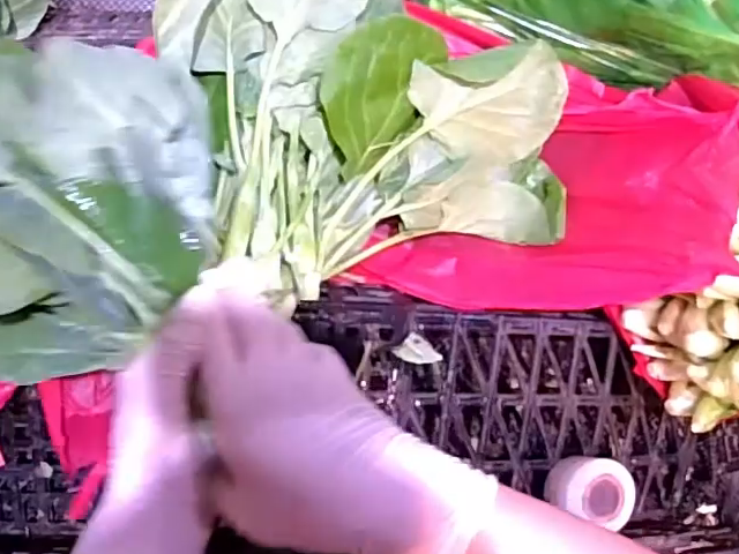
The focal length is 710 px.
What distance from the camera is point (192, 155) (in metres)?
0.361

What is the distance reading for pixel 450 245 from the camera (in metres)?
0.574

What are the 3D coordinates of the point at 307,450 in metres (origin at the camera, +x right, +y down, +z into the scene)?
(-0.024, 0.069, 0.276)

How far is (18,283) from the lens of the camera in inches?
11.20

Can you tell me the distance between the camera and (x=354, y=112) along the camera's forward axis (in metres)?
0.483

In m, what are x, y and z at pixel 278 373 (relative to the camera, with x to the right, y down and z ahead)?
(-0.040, 0.043, 0.310)

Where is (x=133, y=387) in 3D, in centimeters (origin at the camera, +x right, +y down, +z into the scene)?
(-11.0, 5.0, 31.7)

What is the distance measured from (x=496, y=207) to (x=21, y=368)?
1.244 feet

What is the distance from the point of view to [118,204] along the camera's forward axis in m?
0.324

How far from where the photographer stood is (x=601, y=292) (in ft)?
1.625

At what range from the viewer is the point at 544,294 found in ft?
1.681

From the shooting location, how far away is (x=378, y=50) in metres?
0.483

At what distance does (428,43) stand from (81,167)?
0.945 feet

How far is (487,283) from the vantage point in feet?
1.756

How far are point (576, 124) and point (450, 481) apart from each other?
361mm
